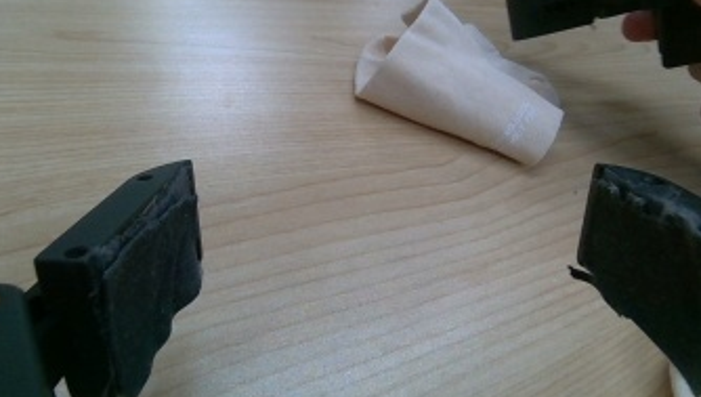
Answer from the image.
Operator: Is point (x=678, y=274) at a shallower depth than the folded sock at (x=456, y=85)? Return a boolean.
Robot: True
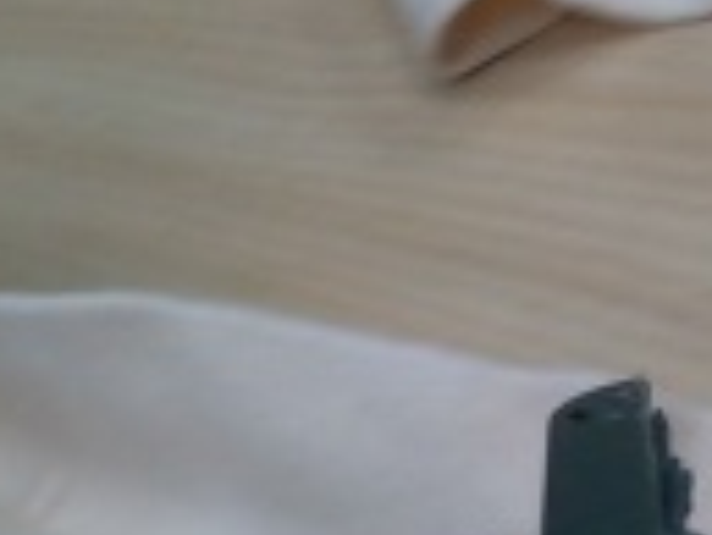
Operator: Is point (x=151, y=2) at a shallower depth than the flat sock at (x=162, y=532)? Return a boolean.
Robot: False
